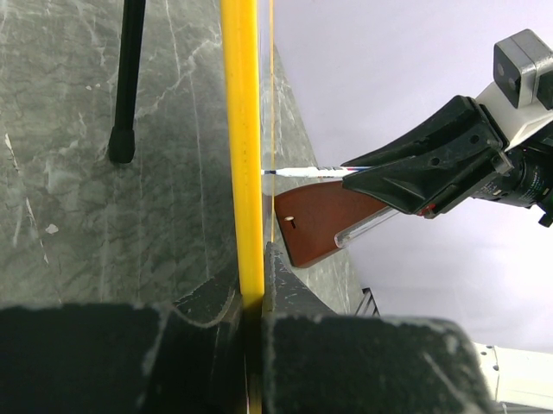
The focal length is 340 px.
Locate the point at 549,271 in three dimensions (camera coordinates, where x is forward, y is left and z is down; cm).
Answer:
(62.2, -51.0, 11.6)

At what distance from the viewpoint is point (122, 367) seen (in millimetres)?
31

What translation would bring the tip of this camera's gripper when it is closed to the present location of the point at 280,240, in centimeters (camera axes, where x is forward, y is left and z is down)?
(31.5, -1.3, 2.5)

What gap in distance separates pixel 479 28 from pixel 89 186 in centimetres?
71.2

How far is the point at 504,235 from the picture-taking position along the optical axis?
0.644 metres

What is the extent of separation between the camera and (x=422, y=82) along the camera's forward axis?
0.670 metres

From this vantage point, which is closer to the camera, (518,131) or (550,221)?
(518,131)

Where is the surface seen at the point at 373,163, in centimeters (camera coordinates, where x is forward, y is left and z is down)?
(31.1, -9.0, -4.2)

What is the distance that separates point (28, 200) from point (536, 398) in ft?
1.733

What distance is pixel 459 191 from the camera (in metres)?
0.298

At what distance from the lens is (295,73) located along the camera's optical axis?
77.5 cm

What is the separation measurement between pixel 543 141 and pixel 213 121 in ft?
1.111

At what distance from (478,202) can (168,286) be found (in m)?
0.623

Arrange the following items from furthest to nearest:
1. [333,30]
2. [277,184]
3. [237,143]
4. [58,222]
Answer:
[333,30] → [277,184] → [58,222] → [237,143]

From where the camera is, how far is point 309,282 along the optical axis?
50.2 cm

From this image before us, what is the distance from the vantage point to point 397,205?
321mm

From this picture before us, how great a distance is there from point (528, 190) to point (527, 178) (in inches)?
0.57

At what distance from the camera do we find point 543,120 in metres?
0.250

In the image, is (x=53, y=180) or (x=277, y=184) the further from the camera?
(x=277, y=184)

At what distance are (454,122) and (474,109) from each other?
1.8 centimetres

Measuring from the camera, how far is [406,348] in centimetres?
3.2

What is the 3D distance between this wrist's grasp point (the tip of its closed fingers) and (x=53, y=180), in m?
0.154

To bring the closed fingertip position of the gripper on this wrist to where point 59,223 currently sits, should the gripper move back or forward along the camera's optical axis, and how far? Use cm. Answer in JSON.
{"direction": "forward", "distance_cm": 5.9}

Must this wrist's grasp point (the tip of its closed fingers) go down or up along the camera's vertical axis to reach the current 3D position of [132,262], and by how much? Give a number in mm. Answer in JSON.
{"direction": "down", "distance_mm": 21}

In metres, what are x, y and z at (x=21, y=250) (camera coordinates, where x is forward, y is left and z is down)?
(0.185, 0.141, 0.023)

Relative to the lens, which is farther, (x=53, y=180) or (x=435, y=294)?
(x=435, y=294)

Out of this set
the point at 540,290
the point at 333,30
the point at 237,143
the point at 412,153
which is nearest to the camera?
the point at 237,143
